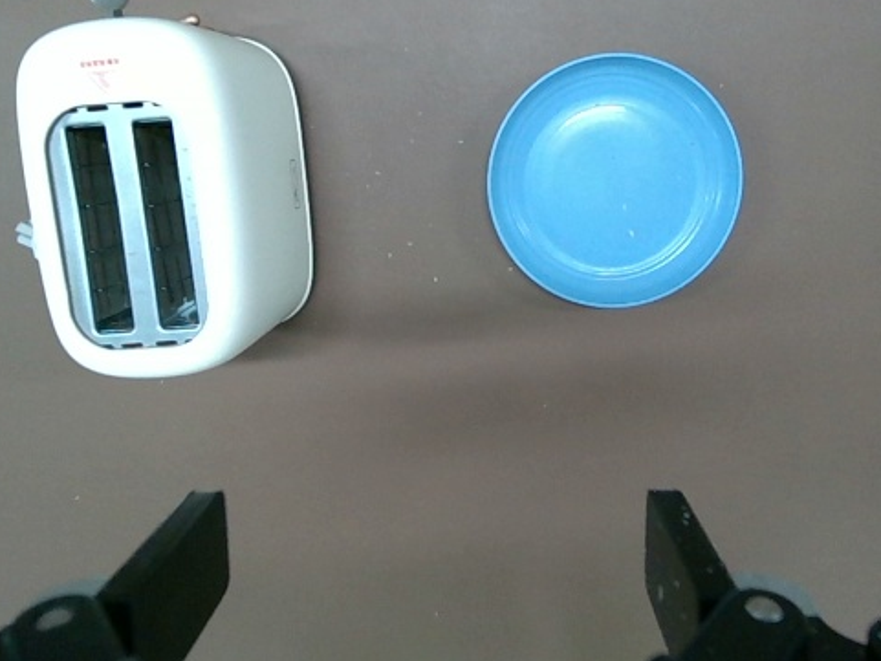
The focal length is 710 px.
- the plate @ (614, 178) side relative to gripper (left/right): Right.
- the toaster side-to-side offset relative to the gripper: Left by 0.189m.
- the toaster offset from the jaw tips along pointing direction: 0.284m.
- up/down move to align with the plate @ (614, 178) (tool frame): Up by 0.073m.
- Aim at the toaster image vertical direction: Up.
- fingertip plane to the plate @ (614, 178): 0.414m.
